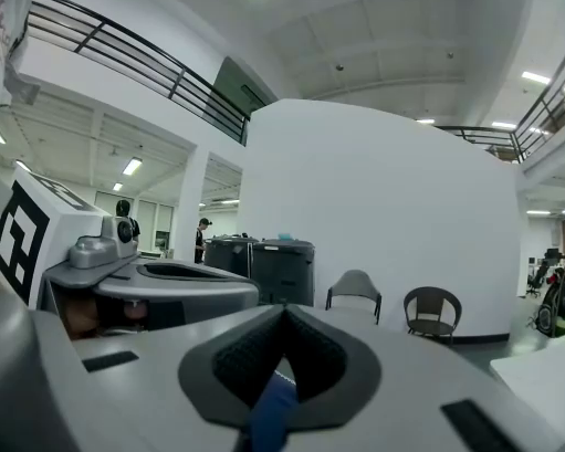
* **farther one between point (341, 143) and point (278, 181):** Point (278, 181)
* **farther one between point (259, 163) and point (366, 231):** Point (259, 163)
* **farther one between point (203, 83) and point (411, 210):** Point (203, 83)
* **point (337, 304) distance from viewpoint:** 1.88 metres
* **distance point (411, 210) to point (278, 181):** 1.91 metres
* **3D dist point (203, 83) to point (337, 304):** 4.06 metres
